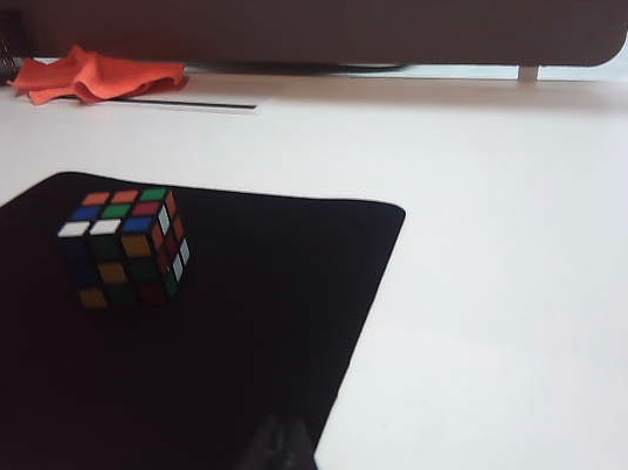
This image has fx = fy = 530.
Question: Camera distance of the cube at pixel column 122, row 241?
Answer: 32.0 centimeters

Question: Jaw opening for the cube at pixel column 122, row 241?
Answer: 8.0 centimeters

